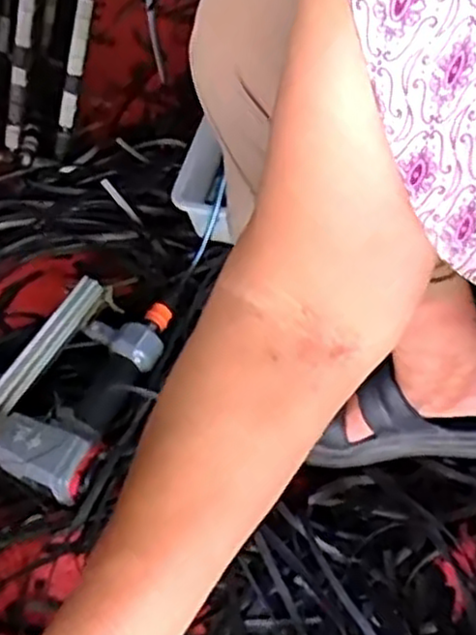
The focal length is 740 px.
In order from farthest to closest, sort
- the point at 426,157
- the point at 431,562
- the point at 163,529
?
1. the point at 431,562
2. the point at 163,529
3. the point at 426,157

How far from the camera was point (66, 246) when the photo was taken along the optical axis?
3.120 ft

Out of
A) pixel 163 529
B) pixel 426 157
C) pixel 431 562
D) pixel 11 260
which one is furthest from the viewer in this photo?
pixel 11 260

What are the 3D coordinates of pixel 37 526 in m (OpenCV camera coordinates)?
(-0.192, 0.199, 0.728)

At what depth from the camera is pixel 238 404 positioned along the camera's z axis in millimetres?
355

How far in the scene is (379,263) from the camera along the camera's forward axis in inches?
12.93

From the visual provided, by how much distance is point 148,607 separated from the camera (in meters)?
0.34

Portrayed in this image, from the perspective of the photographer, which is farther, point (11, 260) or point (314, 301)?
point (11, 260)

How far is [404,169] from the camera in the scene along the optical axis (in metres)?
0.28

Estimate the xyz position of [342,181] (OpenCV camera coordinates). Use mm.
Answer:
(43, -56, 304)

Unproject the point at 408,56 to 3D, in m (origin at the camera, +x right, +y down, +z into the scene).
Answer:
(0.057, -0.086, 0.242)

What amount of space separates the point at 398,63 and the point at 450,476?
0.57 m

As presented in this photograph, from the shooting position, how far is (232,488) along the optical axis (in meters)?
0.35

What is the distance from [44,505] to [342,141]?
0.56 meters

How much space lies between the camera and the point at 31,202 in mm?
990

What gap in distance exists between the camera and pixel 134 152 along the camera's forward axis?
3.423ft

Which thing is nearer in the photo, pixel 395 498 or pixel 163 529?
pixel 163 529

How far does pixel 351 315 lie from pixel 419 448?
0.44 metres

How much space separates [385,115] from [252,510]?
0.20 m

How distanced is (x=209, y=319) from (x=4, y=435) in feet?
1.43

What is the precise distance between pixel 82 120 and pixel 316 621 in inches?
30.63

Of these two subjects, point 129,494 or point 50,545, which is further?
point 50,545

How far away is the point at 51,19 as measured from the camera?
1.14 meters
